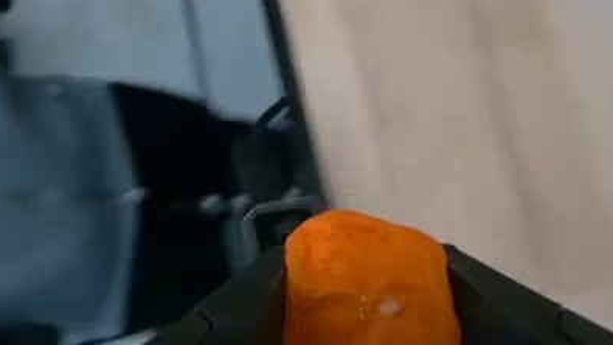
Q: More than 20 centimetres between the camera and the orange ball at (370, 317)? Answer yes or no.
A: No.
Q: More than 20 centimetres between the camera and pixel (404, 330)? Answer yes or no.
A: No.
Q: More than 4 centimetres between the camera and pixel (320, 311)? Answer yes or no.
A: Yes.
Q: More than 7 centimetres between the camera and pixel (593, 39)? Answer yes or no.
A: Yes.
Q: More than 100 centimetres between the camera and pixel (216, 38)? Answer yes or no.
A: Yes.
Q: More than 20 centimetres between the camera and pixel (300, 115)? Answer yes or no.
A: Yes.
